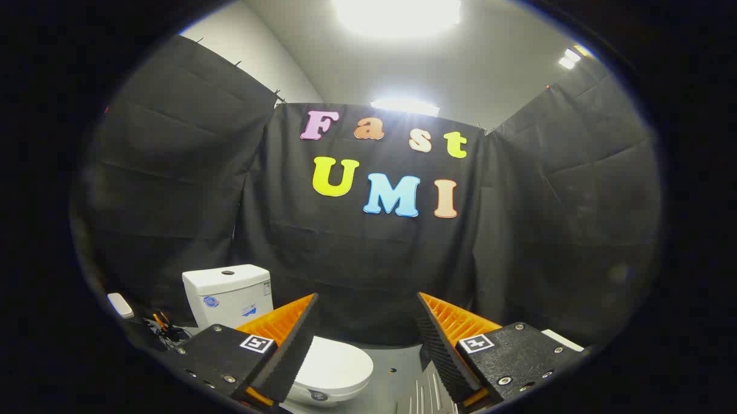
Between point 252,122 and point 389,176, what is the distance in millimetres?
1242

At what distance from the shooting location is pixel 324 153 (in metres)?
1.421

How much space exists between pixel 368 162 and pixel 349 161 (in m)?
0.136

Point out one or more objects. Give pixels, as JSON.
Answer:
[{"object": "grey floor", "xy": [398, 375]}, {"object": "closed white lid", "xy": [335, 366]}, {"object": "ribbed grey metal plate", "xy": [426, 399]}]

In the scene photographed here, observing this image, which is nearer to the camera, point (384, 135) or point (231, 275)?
point (231, 275)

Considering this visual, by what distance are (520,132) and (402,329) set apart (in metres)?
1.683

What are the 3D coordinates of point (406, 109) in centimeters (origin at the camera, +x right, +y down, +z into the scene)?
(33.7, -101.4, 157.8)

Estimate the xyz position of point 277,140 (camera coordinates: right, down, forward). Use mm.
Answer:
(-731, -615, 1400)

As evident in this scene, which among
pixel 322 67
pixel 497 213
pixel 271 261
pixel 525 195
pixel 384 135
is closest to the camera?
pixel 525 195

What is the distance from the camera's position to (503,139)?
1114mm

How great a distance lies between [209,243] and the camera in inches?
37.23

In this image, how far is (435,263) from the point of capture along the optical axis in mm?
1149

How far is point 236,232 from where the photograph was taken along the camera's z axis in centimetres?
116.6

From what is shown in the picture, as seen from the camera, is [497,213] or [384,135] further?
[384,135]

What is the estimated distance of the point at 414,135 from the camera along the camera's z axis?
1431 mm

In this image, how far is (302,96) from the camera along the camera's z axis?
2.412 metres

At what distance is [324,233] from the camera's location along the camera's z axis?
1.231 metres

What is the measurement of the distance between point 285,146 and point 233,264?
1.080m
